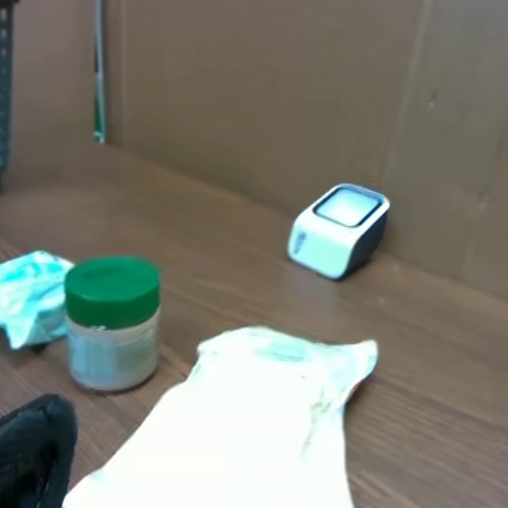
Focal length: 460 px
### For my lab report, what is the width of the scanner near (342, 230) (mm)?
110

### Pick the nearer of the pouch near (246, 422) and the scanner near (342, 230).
pouch

